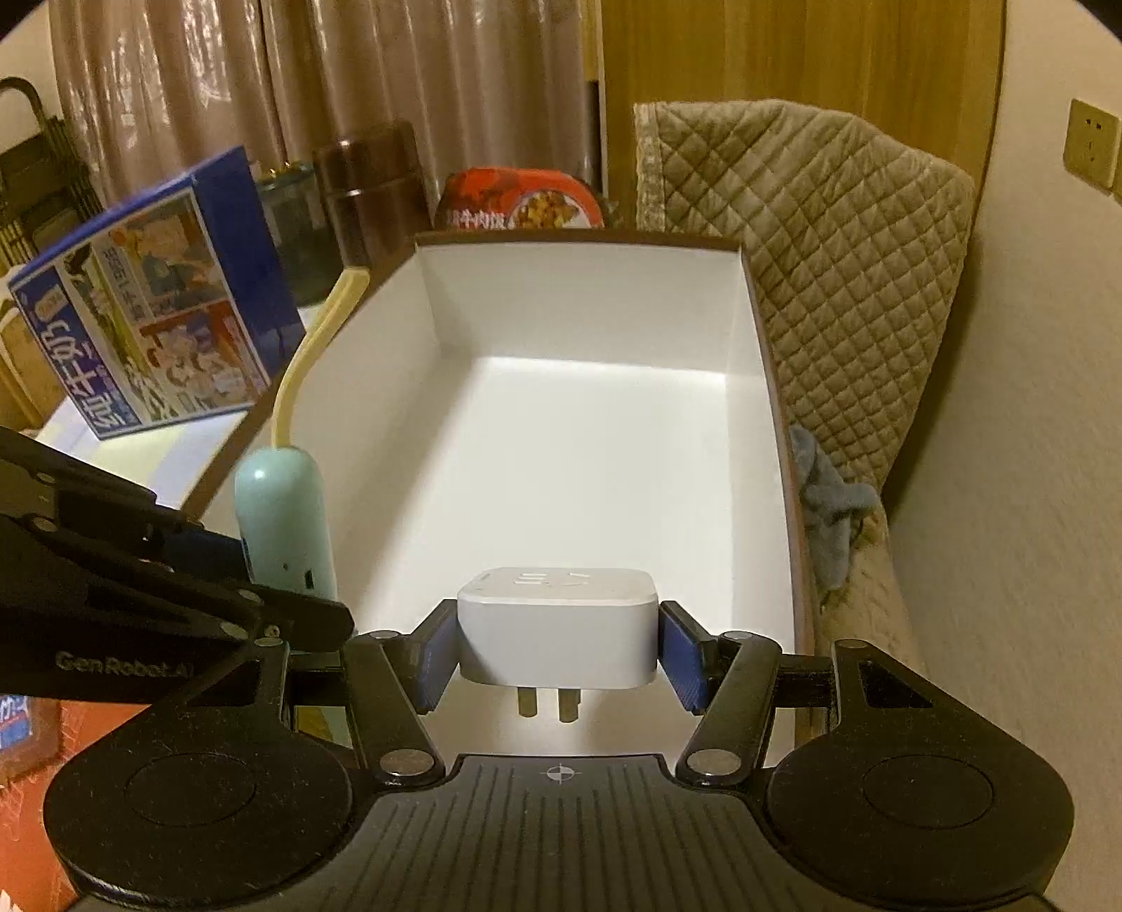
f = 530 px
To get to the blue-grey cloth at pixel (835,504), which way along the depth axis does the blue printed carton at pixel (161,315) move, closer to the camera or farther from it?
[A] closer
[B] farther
[B]
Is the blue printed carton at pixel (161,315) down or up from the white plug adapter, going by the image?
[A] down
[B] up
[B]
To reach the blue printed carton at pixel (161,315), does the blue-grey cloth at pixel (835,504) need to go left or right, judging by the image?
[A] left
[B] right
[A]
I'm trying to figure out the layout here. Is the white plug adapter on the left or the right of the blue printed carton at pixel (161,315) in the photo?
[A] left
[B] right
[B]
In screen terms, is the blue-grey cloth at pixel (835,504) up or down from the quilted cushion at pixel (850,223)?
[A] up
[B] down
[B]
